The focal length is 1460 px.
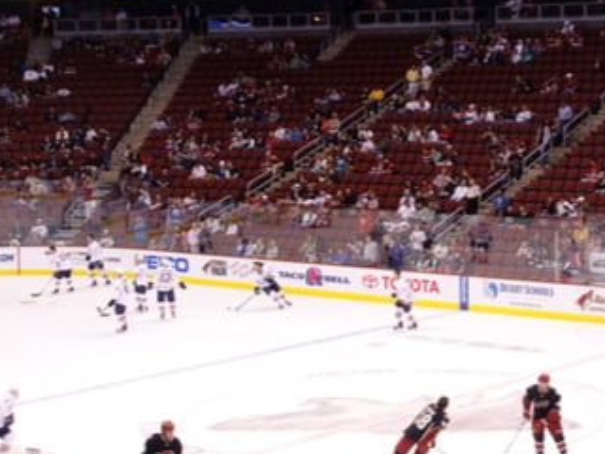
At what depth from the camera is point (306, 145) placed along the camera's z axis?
36.2m

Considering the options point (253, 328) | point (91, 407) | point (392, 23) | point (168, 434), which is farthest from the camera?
point (392, 23)

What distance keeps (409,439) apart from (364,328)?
34.6ft

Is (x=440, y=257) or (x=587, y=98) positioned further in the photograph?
(x=587, y=98)

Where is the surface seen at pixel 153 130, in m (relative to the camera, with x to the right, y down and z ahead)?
(-3.92, -2.55, 39.00)

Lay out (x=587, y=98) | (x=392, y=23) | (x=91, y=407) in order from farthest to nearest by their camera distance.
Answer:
(x=392, y=23)
(x=587, y=98)
(x=91, y=407)

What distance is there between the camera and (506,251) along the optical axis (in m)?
27.3

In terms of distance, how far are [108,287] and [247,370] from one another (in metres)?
10.7

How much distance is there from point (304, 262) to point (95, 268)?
4520 mm

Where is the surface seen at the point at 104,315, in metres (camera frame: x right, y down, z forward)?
(-3.66, 1.63, 27.64)

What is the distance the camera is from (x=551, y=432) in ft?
52.4

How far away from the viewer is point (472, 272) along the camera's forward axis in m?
27.8

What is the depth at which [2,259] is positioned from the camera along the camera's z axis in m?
34.6

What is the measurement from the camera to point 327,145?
36121 mm

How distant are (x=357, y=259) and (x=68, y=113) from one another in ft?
45.3

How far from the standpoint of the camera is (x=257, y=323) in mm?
26563

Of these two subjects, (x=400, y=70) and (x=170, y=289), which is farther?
(x=400, y=70)

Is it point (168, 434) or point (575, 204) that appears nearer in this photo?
point (168, 434)

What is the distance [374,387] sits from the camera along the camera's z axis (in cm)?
2067

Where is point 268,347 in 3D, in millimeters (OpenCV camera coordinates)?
(-541, 1950, 23951)

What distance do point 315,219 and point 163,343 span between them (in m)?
6.39

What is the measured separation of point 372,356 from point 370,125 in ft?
45.6

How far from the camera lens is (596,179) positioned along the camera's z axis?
97.1 ft
